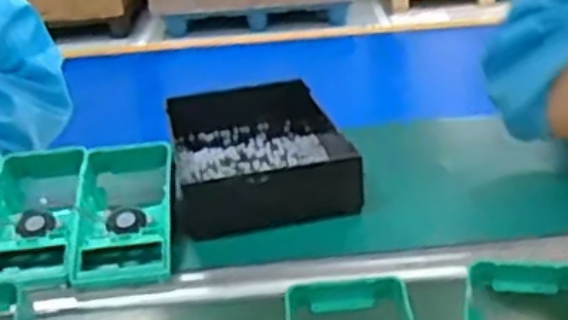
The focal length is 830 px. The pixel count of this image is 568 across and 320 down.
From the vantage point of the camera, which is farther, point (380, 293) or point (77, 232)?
point (77, 232)

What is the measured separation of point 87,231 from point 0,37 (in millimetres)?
407

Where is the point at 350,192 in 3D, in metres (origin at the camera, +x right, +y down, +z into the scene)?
(0.059, 0.029, 0.725)

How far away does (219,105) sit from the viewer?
3.000ft

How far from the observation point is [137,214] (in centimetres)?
72.2

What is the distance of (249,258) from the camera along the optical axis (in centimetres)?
72.0

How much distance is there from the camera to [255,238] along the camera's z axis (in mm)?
723

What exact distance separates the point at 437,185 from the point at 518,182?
0.083 meters

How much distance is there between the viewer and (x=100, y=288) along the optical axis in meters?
0.648

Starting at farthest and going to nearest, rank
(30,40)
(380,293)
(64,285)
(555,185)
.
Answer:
(30,40)
(555,185)
(64,285)
(380,293)

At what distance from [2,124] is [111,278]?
1.322ft

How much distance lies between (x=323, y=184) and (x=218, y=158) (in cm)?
18.1

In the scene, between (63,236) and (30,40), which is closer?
(63,236)

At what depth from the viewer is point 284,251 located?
730 mm

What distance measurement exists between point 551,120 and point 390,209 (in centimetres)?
16.8

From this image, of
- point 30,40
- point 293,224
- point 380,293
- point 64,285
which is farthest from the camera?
point 30,40

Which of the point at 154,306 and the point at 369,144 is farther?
the point at 369,144

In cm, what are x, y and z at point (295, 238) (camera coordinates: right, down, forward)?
(1.0, 7.0, 73.5)

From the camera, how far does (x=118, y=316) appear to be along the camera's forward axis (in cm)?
61.6

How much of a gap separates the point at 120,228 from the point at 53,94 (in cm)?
40.6

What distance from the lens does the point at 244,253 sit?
2.362 feet

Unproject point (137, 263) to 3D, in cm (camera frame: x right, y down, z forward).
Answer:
(-11.9, 8.5, 68.0)

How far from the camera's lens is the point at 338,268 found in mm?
667
